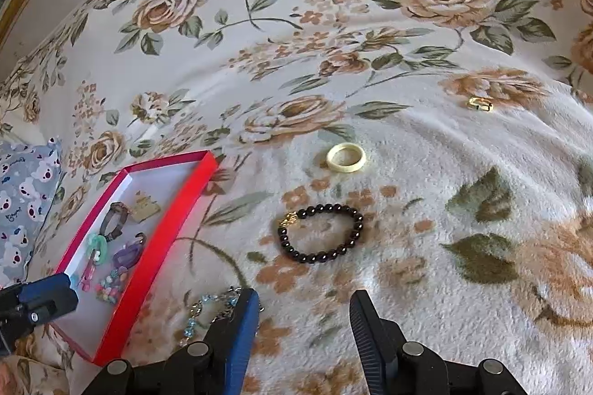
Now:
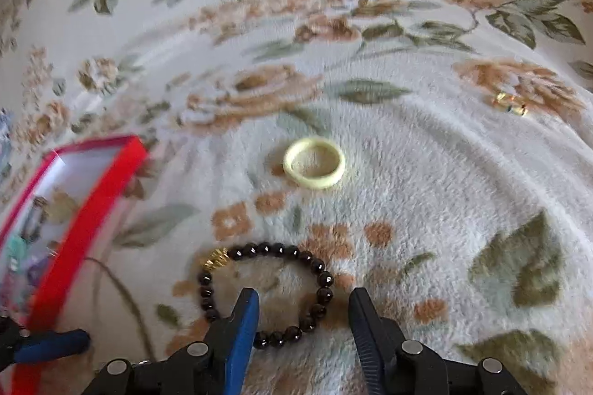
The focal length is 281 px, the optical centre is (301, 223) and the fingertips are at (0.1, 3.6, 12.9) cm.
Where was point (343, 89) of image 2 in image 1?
[360, 110]
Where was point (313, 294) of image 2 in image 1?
[351, 227]
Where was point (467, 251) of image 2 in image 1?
[444, 196]
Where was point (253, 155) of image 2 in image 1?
[305, 158]
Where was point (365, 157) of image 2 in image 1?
[378, 151]
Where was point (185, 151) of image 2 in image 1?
[253, 160]
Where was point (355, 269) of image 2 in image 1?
[375, 209]
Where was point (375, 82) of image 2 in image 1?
[382, 102]
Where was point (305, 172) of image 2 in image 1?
[341, 164]
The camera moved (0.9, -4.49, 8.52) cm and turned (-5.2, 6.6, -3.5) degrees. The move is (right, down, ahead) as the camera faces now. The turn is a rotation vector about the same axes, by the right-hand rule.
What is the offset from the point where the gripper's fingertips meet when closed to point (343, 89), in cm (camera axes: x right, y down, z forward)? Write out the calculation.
In image 1: (360, 110)
Lens distortion: too large to triangulate
Depth ~ 20.0 cm
Right of the camera ~ 3.3 cm
Down from the camera ~ -10.5 cm
Offset = (right, down, depth) - fingertips = (3.3, -10.5, 20.0) - (0.1, 3.6, 12.9) = (3.2, -14.1, 7.1) cm
Would closing now pinch that exact spot? no
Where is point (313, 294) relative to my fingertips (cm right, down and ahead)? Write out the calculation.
In image 1: (351, 227)
Lens distortion: small
With the camera's turn undone = (351, 227) rotated by (5.2, -6.6, 3.5) degrees = (319, 204)
Disparity in y = 204 - 294 = -90 px
Pixels from centre = 204 - 223 = -19 px
Depth = (focal length * move down - pixels from centre * move ahead) / disparity = (281 * (-4.49) - (-19) * 8.52) / (-90) = (-1261.69 - (-161.88)) / (-90) = -1099.81 / (-90) = 12.2 cm
Right of the camera = (x - centre x) * depth / focal length = (313 - 301) * 12.2 / 281 = 0.5 cm
Down from the camera = (y - centre y) * depth / focal length = (294 - 223) * 12.2 / 281 = 3.1 cm
Offset = (right, down, depth) - fingertips = (0.5, 3.1, 12.2) - (0.1, 3.6, 12.9) = (0.4, -0.5, -0.7) cm
Would closing now pinch that exact spot? yes
